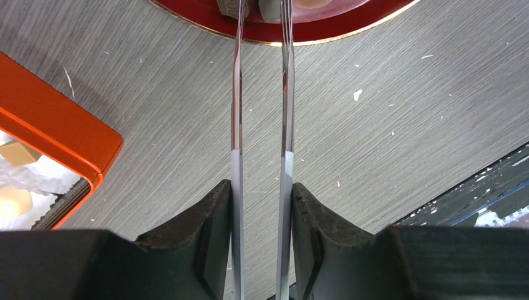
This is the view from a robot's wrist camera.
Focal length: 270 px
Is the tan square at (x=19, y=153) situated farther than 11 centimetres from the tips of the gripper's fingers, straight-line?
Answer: Yep
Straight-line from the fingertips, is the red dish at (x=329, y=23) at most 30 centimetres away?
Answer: Yep
